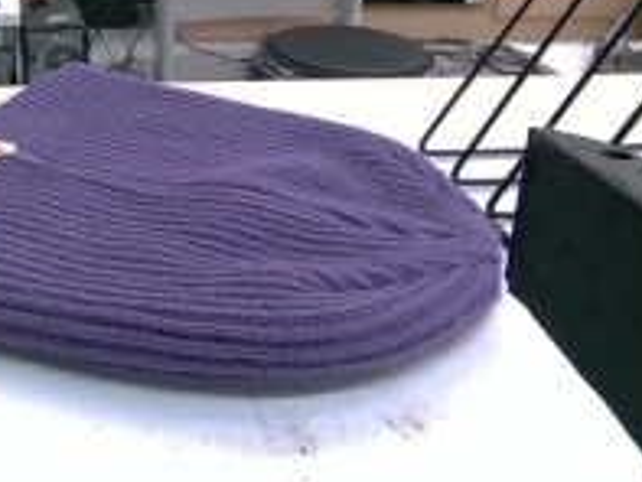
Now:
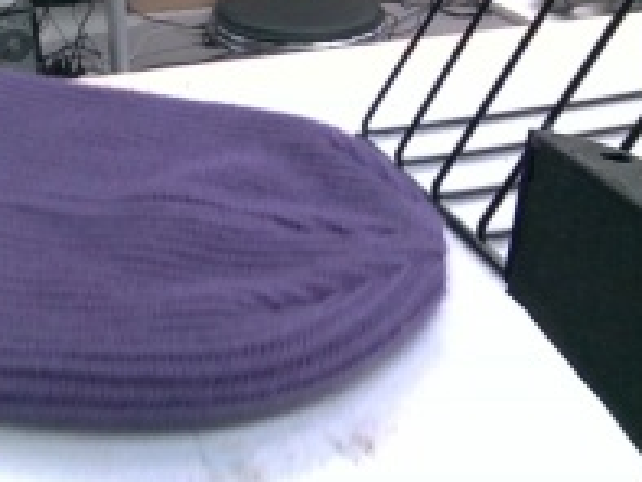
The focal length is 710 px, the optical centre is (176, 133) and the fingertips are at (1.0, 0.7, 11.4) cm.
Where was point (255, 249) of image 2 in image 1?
[317, 237]
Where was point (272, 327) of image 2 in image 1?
[335, 304]
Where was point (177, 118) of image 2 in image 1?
[242, 120]
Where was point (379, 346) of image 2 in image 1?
[435, 336]
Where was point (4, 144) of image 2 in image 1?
[76, 128]
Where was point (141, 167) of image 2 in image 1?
[207, 159]
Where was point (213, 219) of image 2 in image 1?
[278, 208]
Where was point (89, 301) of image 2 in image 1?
[158, 266]
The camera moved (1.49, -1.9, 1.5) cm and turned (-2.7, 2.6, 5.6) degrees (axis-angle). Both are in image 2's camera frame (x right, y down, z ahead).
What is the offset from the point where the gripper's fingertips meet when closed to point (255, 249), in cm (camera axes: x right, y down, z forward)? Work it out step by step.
Same point in image 1: (317, 237)
Lens distortion: small
Corrected for the turn = (317, 237) rotated by (2.7, -2.6, -5.6) degrees = (291, 190)
Shift in y = 190 - 249 = -59 px
Pixels from centre = 190 - 133 = 57 px
Depth = (focal length × move down - pixels from centre × move ahead) / shift = (710 × (-1.9) - 57 × 1.5) / (-59) = (-1349 - 85.5) / (-59) = -1434.5 / (-59) = 24.3 cm
Right of the camera = (x - centre x) × depth / focal length = (255 - 176) × 24.3 / 710 = 2.7 cm
Down from the camera = (y - centre y) × depth / focal length = (249 - 133) × 24.3 / 710 = 4.0 cm
From the fingertips = (right, down, depth) - fingertips = (2.7, 4.0, 24.3) - (1.0, 0.7, 11.4) = (1.7, 3.3, 12.9) cm
Would closing now pinch that exact spot? no
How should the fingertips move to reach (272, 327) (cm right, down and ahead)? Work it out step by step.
Same point in image 1: (335, 304)
Lens distortion: small
Corrected for the turn = (335, 304) rotated by (2.7, -2.6, -5.6) degrees = (314, 253)
Shift in y = 253 - 327 = -74 px
Pixels from centre = 253 - 133 = 120 px
Depth = (focal length × move down - pixels from centre × move ahead) / shift = (710 × (-1.9) - 120 × 1.5) / (-74) = (-1349 - 180) / (-74) = -1529 / (-74) = 20.7 cm
Right of the camera = (x - centre x) × depth / focal length = (272 - 176) × 20.7 / 710 = 2.8 cm
Down from the camera = (y - centre y) × depth / focal length = (327 - 133) × 20.7 / 710 = 5.7 cm
From the fingertips = (right, down, depth) - fingertips = (2.8, 5.7, 20.7) - (1.0, 0.7, 11.4) = (1.8, 5.0, 9.3) cm
Would closing now pinch that exact spot? no
